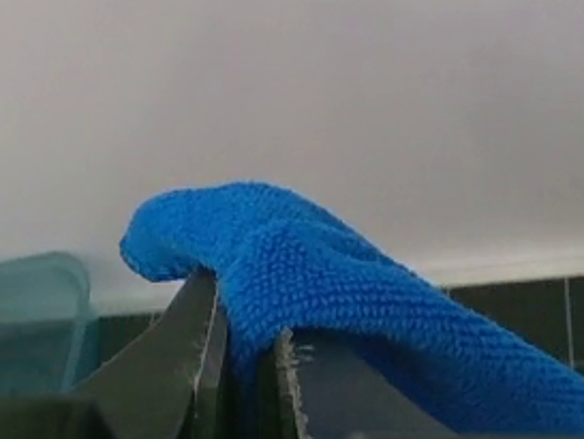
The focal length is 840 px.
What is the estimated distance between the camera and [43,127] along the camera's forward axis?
733 mm

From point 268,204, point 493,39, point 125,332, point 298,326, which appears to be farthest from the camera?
point 125,332

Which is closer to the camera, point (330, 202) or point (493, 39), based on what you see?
point (493, 39)

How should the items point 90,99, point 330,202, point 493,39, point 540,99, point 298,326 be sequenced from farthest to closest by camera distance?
1. point 330,202
2. point 90,99
3. point 540,99
4. point 493,39
5. point 298,326

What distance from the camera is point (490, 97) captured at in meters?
0.632

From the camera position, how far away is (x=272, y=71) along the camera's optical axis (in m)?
0.642

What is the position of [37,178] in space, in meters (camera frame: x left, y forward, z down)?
(0.245, 0.795, -0.040)

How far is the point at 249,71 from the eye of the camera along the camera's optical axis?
0.646 m

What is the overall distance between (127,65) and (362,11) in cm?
19.6

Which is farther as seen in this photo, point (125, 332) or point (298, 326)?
point (125, 332)

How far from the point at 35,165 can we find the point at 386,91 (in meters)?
0.346

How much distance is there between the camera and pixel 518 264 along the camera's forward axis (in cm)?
77.4

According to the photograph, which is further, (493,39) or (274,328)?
(493,39)

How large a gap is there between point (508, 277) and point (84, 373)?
0.437m

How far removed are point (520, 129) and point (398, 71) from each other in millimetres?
110

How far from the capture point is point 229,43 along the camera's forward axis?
0.626m

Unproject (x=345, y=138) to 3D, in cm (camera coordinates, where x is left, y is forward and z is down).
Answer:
(-4.3, 68.8, -6.7)

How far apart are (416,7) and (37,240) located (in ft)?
1.640

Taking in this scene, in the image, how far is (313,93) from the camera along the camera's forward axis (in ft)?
2.142

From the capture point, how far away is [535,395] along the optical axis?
4.85 inches

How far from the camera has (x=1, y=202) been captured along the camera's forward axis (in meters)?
0.834

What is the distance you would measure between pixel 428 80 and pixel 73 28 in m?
0.274

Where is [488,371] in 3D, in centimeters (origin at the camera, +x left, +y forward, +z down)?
(-2.8, 12.2, 2.1)
